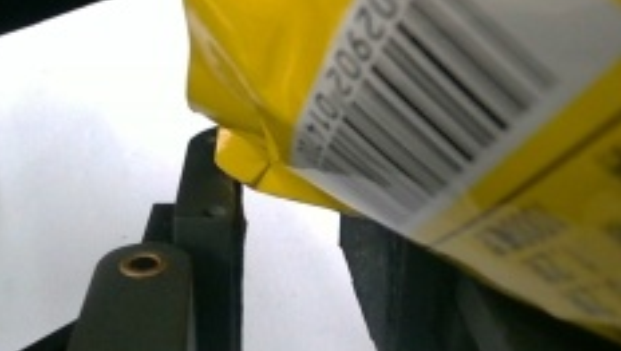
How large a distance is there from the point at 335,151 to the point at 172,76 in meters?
0.277

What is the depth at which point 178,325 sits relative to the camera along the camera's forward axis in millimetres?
64

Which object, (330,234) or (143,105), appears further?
(143,105)

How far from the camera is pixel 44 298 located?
0.791 ft

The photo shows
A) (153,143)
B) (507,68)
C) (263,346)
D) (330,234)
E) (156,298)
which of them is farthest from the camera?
(153,143)

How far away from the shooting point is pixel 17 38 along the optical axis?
0.353 meters

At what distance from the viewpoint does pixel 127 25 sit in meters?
0.357

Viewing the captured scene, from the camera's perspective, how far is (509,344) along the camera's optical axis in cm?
6.4

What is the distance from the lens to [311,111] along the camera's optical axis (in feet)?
0.212

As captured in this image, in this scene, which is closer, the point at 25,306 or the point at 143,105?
the point at 25,306

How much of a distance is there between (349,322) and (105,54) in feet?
0.716

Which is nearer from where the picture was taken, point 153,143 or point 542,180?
point 542,180

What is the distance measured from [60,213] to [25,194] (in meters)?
0.025

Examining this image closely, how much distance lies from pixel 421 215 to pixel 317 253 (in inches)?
7.41

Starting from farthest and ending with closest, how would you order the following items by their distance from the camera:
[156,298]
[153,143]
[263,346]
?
[153,143] → [263,346] → [156,298]

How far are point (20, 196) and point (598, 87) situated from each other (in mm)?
286

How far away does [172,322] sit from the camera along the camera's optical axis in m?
0.064

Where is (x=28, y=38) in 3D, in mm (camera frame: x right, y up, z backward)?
(-182, 88, -353)

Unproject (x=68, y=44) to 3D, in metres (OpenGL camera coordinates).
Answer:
(-0.152, 0.082, -0.348)

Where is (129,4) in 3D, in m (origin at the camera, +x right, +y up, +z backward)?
(-0.120, 0.114, -0.370)

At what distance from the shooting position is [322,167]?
2.81 inches

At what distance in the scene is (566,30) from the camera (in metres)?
0.043
